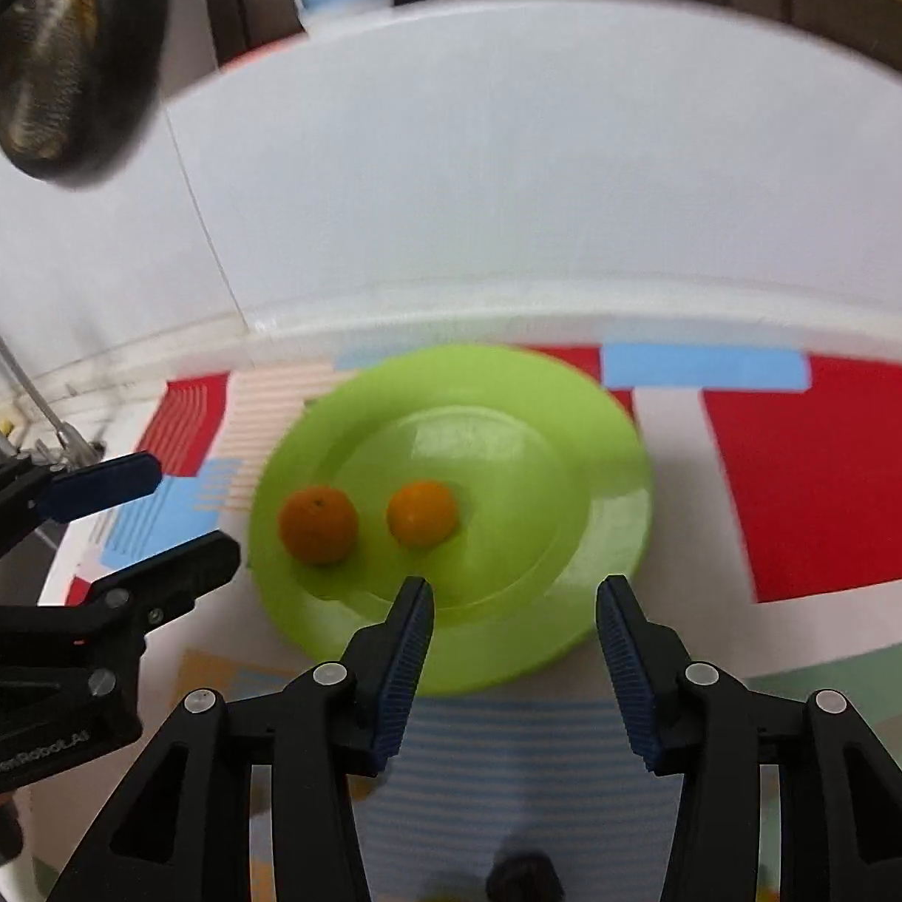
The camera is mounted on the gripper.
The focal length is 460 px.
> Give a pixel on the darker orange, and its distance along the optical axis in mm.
column 318, row 524, 199 millimeters
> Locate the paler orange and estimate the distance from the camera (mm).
column 421, row 513, 207 millimeters
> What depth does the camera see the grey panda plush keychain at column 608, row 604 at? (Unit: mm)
I can't see the grey panda plush keychain here.
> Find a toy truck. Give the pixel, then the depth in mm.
I'd need a view that shows the toy truck, and this one doesn't.
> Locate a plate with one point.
column 605, row 430
